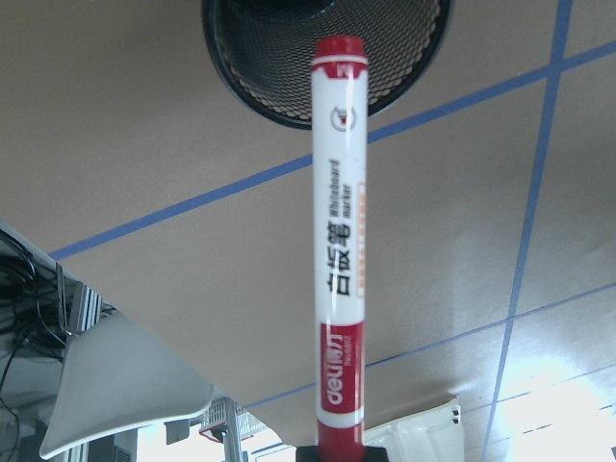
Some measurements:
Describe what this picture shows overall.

A white and red whiteboard marker is held upright in front of the camera, above a pale tiled surface with blue lines between the tiles. A dark mesh container stands behind its top end. Along the lower left are a curved light-coloured part, some dark cables and other objects.

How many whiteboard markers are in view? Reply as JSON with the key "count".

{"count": 1}

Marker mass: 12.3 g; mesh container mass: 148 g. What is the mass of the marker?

12.3 g

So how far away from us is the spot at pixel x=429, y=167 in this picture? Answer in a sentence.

As far as I can tell, the spot at pixel x=429, y=167 is 37.6 cm from the camera.

